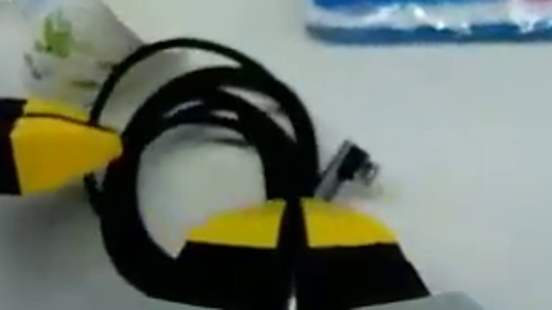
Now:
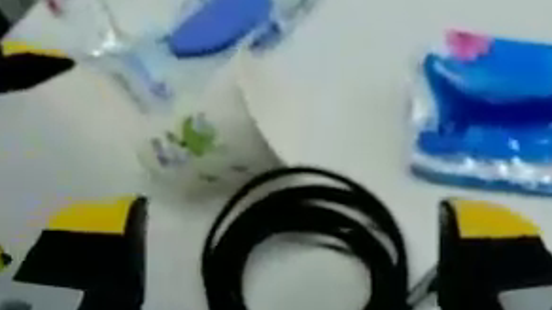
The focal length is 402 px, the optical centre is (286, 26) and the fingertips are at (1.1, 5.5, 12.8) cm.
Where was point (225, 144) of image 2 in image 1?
[87, 39]
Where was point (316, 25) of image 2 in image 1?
out of view
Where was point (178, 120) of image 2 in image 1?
[41, 24]
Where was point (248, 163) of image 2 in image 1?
[113, 56]
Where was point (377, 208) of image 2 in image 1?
[270, 84]
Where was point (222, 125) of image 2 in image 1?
[77, 18]
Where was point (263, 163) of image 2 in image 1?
[125, 50]
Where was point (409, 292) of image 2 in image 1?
[320, 175]
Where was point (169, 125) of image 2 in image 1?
[36, 34]
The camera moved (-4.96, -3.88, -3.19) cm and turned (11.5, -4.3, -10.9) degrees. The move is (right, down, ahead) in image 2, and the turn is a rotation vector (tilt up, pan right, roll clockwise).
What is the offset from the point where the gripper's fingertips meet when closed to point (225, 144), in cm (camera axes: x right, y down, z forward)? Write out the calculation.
Match in image 1: (87, 39)
Lens distortion: too large to triangulate
Depth ~ 20.2 cm
Right of the camera ~ -3.2 cm
Down from the camera ~ 6.2 cm
Offset = (right, down, depth) - fingertips = (-3.2, 6.2, 20.2) - (1.1, 5.5, 12.8) = (-4.3, 0.7, 7.4) cm
Between the fingers? no
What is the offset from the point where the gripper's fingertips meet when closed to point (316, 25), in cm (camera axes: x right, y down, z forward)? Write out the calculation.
Match in image 1: out of view, so can't triangulate
Depth ~ 33.0 cm
Right of the camera = (x - centre x) * depth / focal length = (316 - 286) * 33.0 / 402 = 2.5 cm
Down from the camera = (y - centre y) * depth / focal length = (25 - 26) * 33.0 / 402 = -0.1 cm
Offset = (right, down, depth) - fingertips = (2.5, -0.1, 33.0) - (1.1, 5.5, 12.8) = (1.4, -5.6, 20.2) cm
Between the fingers? no
